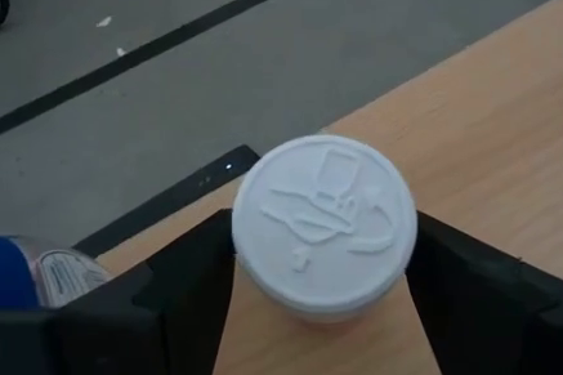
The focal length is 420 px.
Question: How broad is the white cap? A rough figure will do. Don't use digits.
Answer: four centimetres

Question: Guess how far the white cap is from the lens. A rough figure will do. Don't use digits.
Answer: nine centimetres

